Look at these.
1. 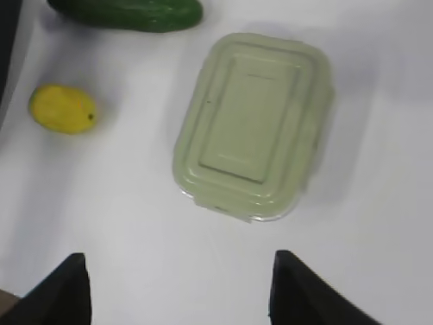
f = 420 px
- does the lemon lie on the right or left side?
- Left
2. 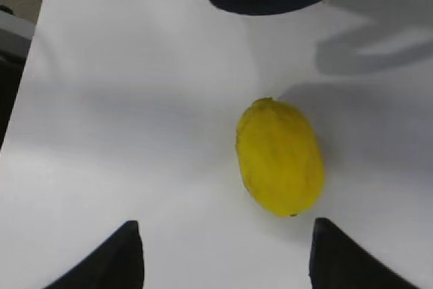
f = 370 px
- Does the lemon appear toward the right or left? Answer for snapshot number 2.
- Right
